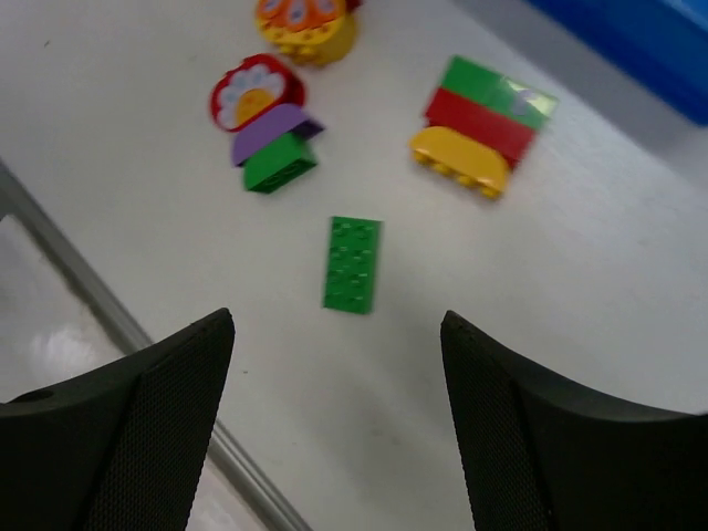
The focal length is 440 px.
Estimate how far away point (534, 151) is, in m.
0.267
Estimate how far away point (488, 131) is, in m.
0.245
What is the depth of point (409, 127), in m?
0.290
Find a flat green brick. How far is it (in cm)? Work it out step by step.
Location: (353, 263)
Opposite edges: (347, 311), (356, 218)
Apparent span = sqrt((356 - 347)^2 + (311 - 218)^2) = 93 px
Actual span ≈ 6.3 cm
Depth = focal length * actual span / apparent span = 440 * 6.3 / 93 = 29.8 cm
